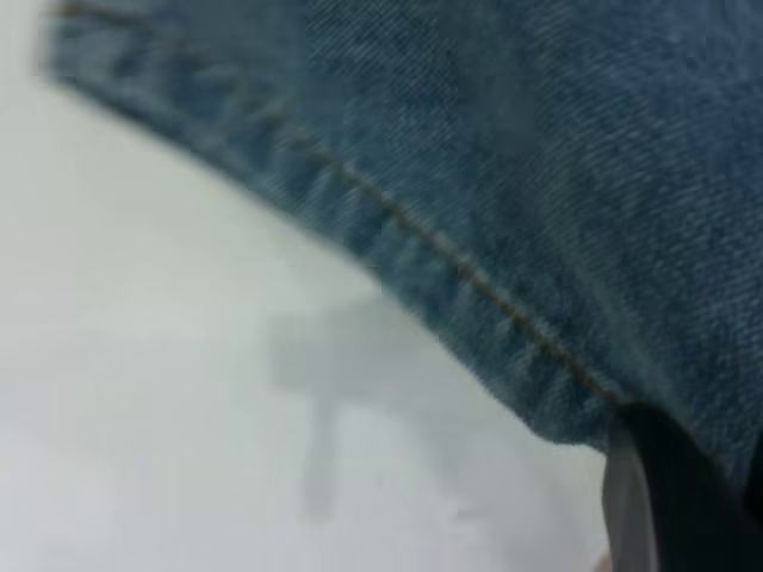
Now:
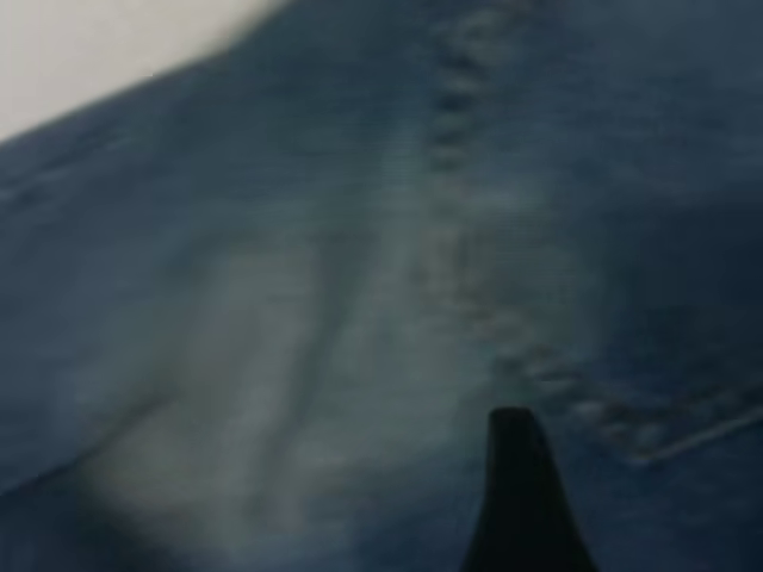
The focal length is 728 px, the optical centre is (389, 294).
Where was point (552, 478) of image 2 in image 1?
on the gripper
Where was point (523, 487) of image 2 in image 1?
on the gripper
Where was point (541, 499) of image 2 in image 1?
on the gripper
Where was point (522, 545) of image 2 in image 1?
on the gripper
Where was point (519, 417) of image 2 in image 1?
on the gripper
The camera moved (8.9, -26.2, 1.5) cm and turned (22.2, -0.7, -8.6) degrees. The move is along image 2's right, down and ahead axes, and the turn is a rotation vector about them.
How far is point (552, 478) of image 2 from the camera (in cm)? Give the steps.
Same point in image 1: it moves with the camera, so can't triangulate
Depth by eye: about 10.2 cm
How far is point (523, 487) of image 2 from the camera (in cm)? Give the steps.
Same point in image 1: it moves with the camera, so can't triangulate
Depth by eye: about 9.8 cm
